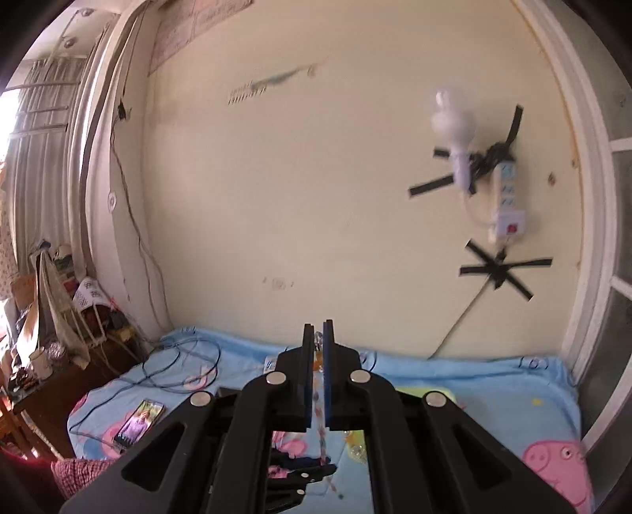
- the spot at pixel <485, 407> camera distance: 32.8 cm
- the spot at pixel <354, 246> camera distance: 49.0 cm
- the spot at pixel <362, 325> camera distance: 53.0 cm
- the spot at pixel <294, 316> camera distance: 59.3 cm
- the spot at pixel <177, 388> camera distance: 49.2 cm
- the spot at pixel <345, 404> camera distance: 6.9 cm
